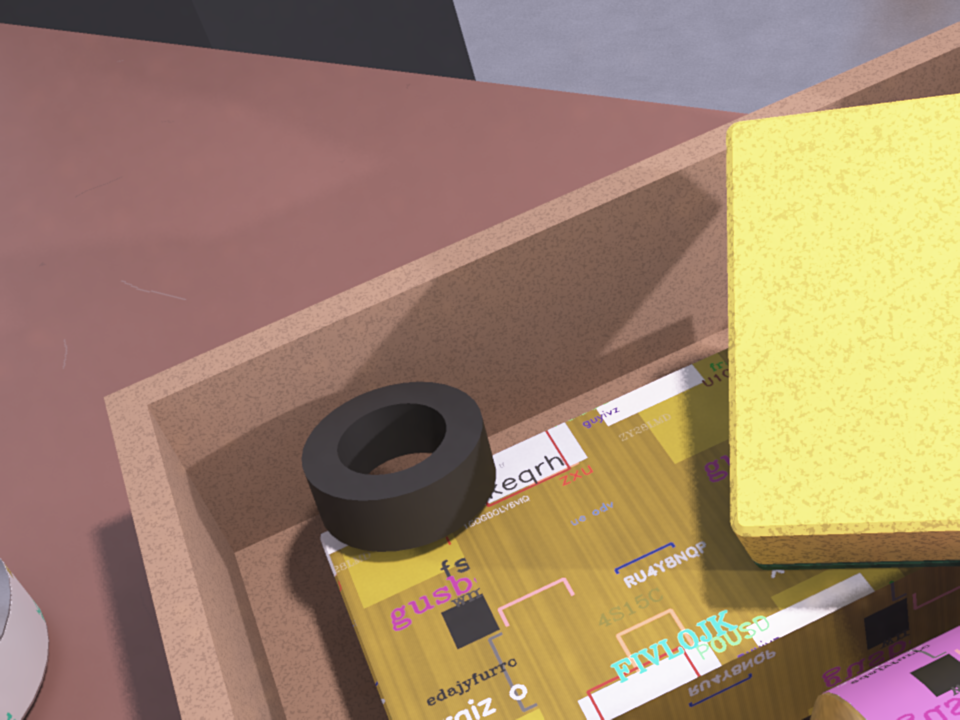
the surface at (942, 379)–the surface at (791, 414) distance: 35mm
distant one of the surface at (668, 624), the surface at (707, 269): the surface at (707, 269)
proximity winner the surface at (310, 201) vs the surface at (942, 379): the surface at (942, 379)
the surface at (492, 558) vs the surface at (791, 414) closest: the surface at (791, 414)
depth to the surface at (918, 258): 328mm
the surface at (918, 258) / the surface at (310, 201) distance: 321mm
